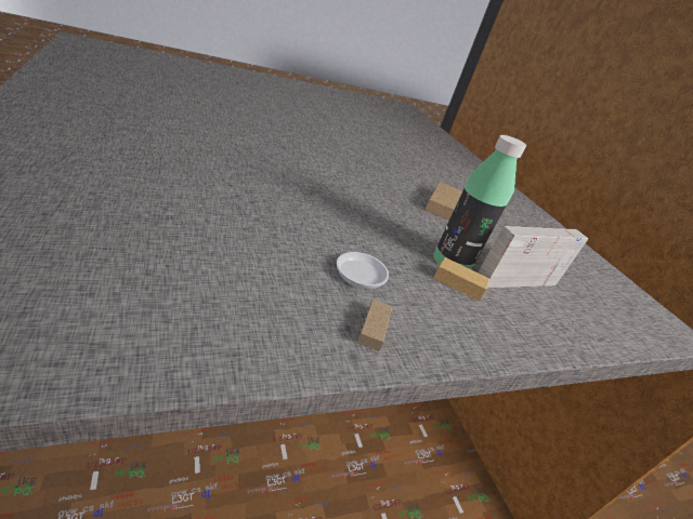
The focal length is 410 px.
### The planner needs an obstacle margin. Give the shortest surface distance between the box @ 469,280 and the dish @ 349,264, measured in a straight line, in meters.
0.07 m

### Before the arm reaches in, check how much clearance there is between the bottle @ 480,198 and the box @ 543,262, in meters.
0.01 m

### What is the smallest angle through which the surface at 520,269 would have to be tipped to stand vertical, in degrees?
0°

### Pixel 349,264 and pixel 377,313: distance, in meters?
0.09 m

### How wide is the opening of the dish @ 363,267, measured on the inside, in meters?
0.06 m

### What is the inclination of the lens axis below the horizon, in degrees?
33°

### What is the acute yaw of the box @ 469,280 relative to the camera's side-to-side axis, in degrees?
27°

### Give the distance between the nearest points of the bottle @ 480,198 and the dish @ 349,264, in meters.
0.09 m

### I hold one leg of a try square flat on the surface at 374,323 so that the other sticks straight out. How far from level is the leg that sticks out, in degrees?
90°

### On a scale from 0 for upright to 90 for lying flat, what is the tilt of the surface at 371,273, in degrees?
89°

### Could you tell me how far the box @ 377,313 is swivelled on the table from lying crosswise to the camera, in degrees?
75°

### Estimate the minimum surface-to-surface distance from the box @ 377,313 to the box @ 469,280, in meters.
0.11 m

